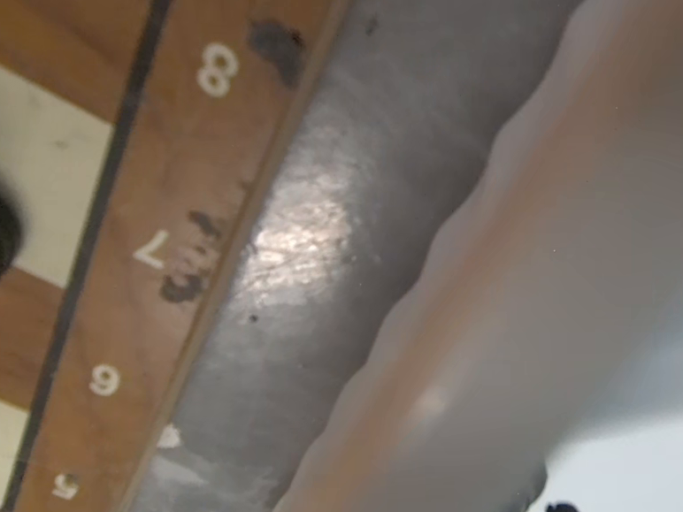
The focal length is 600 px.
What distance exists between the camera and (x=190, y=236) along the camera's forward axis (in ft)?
0.275

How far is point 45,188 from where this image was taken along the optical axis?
0.085 meters

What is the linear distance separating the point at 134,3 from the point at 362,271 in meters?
0.047

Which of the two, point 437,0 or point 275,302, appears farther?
point 275,302

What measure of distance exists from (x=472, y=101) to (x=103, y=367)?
0.064 meters

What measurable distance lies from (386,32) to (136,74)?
0.097 feet

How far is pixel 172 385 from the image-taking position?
101 millimetres

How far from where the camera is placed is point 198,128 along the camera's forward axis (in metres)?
0.075

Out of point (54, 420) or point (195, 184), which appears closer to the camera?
point (195, 184)

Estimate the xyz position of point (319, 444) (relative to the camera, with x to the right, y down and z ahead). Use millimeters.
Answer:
(-2, 31, 116)

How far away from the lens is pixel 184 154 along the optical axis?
0.078 meters

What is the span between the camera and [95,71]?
0.075 meters

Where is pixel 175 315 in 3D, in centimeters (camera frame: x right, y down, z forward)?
(-2.1, 0.7, 9.1)

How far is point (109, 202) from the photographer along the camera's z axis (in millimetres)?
84

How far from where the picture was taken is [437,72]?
0.079 metres

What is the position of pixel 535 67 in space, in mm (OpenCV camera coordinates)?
(26, -24, 75)

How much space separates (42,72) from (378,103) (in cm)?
3.9

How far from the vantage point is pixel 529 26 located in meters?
0.072

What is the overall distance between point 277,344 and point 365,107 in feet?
0.147

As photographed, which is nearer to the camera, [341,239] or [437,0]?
[437,0]
